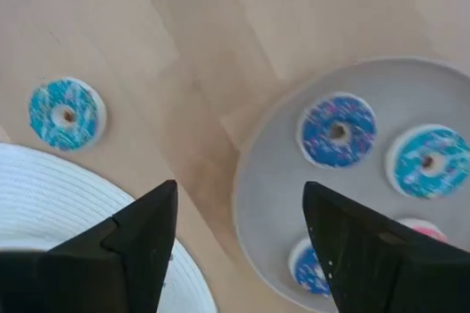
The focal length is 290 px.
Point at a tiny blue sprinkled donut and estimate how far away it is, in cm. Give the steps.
Location: (307, 272)
Edge pixels: (296, 245), (315, 294)
Span in pixels = √((315 - 296)² + (294 - 245)²) = 53 px
True span ≈ 3.8 cm
Distance from the camera = focal length × true span / span in pixels = 290 × 3.8 / 53 = 20.8 cm
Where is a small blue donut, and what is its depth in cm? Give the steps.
Location: (66, 108)
Edge pixels: (29, 114), (105, 114)
Span in pixels = 105 - 29 = 76 px
True span ≈ 4.8 cm
Distance from the camera = focal length × true span / span in pixels = 290 × 4.8 / 76 = 18.3 cm
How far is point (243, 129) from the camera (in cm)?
20.0
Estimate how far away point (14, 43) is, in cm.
19.0
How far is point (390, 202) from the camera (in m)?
0.207
